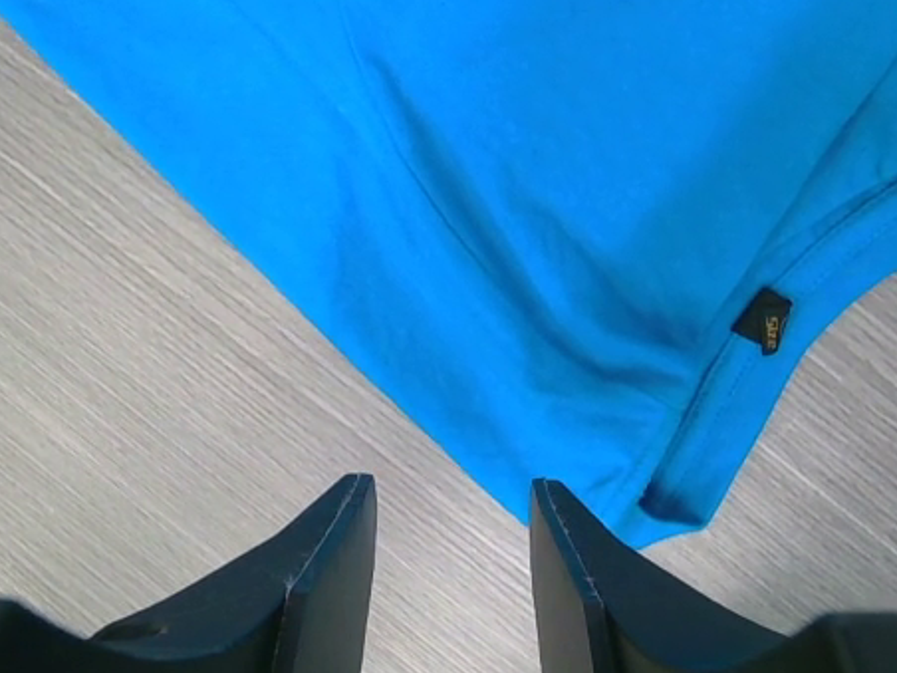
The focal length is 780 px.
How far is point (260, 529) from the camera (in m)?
0.311
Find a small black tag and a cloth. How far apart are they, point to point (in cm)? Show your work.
Small black tag: pixel (763, 322), depth ≈ 24.3 cm
Cloth: pixel (524, 155), depth ≈ 24.5 cm
Offset in the image plane ≈ 9.1 cm
Depth offset = 24.5 − 24.3 = 0.2 cm
Distance = √(offset in the image plane² + depth offset²) = √(9.1² + 0.2²) = 9.1 cm
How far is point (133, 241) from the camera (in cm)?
29.1
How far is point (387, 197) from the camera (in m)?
0.259
